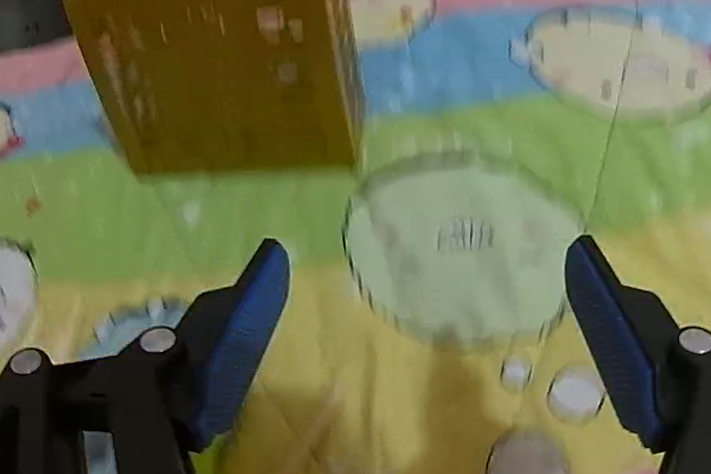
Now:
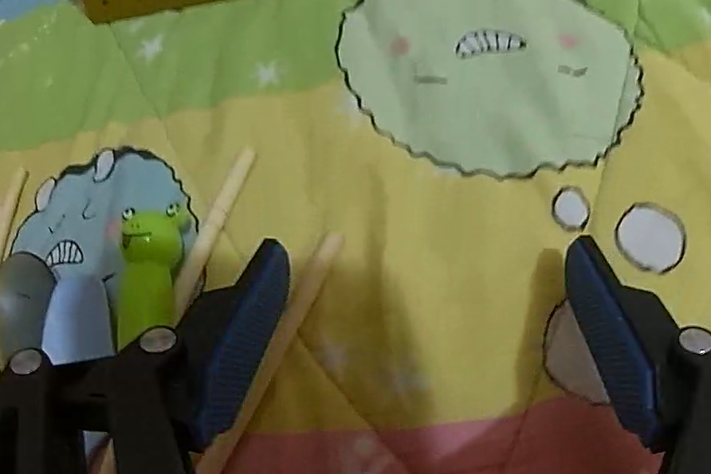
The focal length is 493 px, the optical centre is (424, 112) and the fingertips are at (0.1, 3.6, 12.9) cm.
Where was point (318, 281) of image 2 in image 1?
[327, 417]
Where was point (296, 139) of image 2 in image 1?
[311, 310]
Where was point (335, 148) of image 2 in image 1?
[341, 320]
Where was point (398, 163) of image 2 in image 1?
[388, 337]
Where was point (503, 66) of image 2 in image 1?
[474, 257]
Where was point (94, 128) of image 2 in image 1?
[144, 277]
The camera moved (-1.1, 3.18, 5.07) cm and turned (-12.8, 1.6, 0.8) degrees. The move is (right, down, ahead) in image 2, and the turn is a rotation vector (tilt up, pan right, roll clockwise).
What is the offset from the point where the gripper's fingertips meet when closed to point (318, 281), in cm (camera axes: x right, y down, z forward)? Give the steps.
Same point in image 1: (327, 417)
Lens distortion: too large to triangulate
Depth ≈ 12.7 cm
Right of the camera ≈ -2.9 cm
Down from the camera ≈ 4.6 cm
Offset = (right, down, depth) − fingertips = (-2.9, 4.6, 12.7) − (0.1, 3.6, 12.9) = (-3.0, 1.0, -0.2) cm
Would closing now pinch that exact spot? maybe
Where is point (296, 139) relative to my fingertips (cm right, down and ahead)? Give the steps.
Same point in image 1: (311, 310)
Lens distortion: too large to triangulate
Depth ≈ 15.9 cm
Right of the camera = (x − centre x) × depth ÷ focal length = (296 − 424) × 15.9 ÷ 493 = -4.1 cm
Down from the camera = (y − centre y) × depth ÷ focal length = (139 − 112) × 15.9 ÷ 493 = 0.9 cm
Offset = (right, down, depth) − fingertips = (-4.1, 0.9, 15.9) − (0.1, 3.6, 12.9) = (-4.2, -2.7, 3.0) cm
Would closing now pinch that exact spot? no
